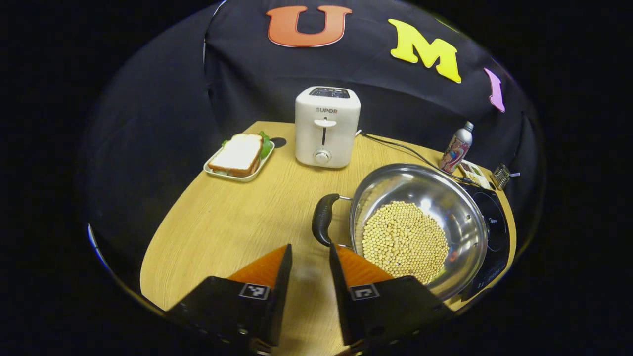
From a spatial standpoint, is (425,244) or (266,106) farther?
(266,106)

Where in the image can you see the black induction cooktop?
(492, 222)

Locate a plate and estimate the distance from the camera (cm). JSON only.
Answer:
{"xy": [243, 179], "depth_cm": 26.7}

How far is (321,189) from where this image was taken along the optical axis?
28.4 centimetres

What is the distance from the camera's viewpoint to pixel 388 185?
254 millimetres

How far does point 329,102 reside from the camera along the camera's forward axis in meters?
0.230

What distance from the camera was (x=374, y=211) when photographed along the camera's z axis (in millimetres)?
252

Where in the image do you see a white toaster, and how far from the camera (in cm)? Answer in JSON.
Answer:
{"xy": [326, 126], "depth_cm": 24.1}

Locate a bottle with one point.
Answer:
[457,148]

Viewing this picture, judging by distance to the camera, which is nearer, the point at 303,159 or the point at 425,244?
the point at 425,244

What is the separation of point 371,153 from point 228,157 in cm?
33.6

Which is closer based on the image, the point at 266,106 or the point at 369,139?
the point at 369,139

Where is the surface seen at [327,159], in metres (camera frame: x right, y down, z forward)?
(0.021, -0.044, 0.291)

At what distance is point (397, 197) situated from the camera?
0.869 feet

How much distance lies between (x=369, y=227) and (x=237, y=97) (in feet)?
2.132

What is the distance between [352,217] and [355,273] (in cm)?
8.1

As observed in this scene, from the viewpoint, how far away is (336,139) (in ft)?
0.886

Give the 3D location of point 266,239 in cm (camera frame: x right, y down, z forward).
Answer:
(-7.0, 9.6, 20.4)

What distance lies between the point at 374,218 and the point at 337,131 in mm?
179

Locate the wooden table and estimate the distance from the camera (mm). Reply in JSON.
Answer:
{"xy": [222, 222], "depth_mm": 213}

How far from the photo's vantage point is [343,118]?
24.1 centimetres

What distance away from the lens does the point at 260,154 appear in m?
0.306

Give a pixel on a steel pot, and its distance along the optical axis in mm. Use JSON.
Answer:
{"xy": [445, 198], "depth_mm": 234}
